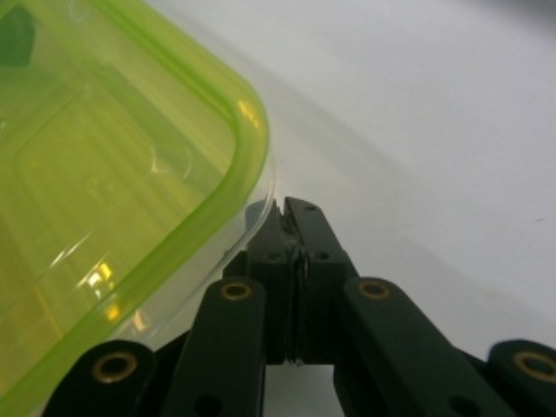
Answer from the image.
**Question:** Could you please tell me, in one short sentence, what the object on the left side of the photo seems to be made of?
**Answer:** It seems to be made of translucent plastic.

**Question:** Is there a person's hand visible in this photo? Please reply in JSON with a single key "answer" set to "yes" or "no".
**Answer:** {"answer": "no"}

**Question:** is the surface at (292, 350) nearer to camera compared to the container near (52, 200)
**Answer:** yes

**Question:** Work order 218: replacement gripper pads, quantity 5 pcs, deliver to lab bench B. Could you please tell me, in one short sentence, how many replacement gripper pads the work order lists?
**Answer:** The work order lists 5 pcs of replacement gripper pads.

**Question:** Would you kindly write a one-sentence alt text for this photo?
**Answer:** A black robotic gripper beside the rounded corner of a clear box with a green lid on a white surface.

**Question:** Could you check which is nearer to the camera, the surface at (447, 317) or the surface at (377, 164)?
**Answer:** the surface at (447, 317)

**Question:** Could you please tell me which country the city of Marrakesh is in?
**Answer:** Morocco

